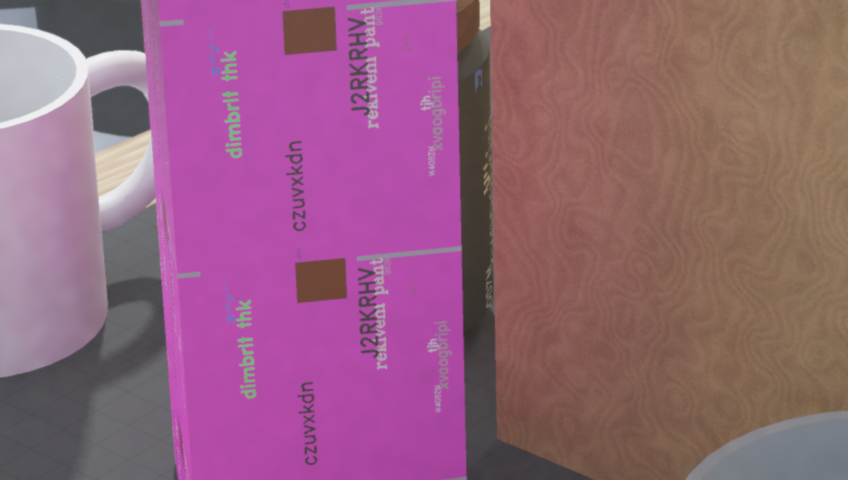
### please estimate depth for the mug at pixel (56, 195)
Estimated at 854 mm.

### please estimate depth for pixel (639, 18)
Estimated at 744 mm.

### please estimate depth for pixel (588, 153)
Estimated at 772 mm.

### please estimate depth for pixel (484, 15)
Estimated at 1071 mm.

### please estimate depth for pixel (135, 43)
Estimated at 2373 mm.

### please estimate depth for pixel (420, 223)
Estimated at 720 mm.

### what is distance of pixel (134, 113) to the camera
Its depth is about 2404 mm.

